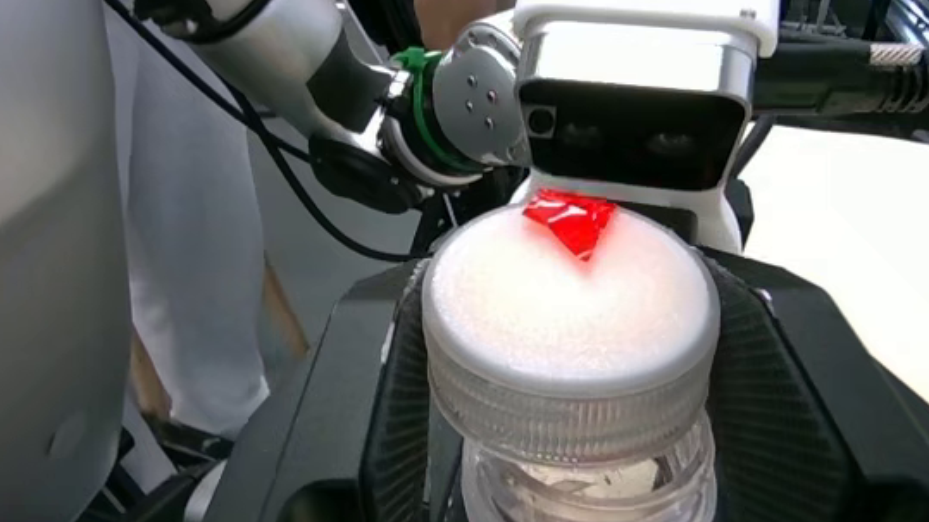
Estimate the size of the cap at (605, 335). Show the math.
Real size ≈ 3.4 cm
Opposite edges: (426, 335), (717, 335)
Size in pixels = 717 − 426 = 291 px
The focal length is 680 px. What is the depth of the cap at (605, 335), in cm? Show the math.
Depth = focal length × real size / size in pixels = 680 × 3.4 / 291 = 7.9 cm
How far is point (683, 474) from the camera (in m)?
0.09
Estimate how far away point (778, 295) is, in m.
0.07
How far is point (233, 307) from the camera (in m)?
0.97
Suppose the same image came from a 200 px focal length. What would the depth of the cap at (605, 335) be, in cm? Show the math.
Depth = focal length × real size / size in pixels = 200 × 3.4 / 291 = 2.3 cm
